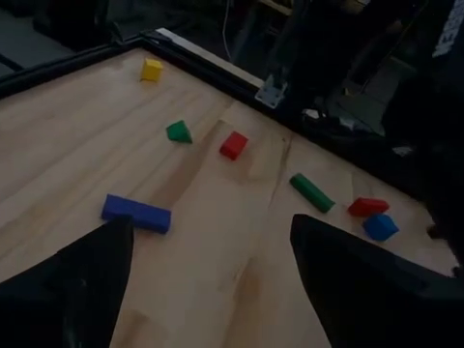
**Which of the two, the green bar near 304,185 or the long blue block near 151,217, is farther from the gripper's fingertips right now?**
green bar

**Is the gripper situated to the left of the red block near 233,146? (Y/N)**
Y

**Which direction on screen, down or up, brings the red block near 233,146 to the long blue block near 151,217?**
down

**Compared with the long blue block near 151,217, is the red block near 233,146 closer to the camera or farther from it?**
farther

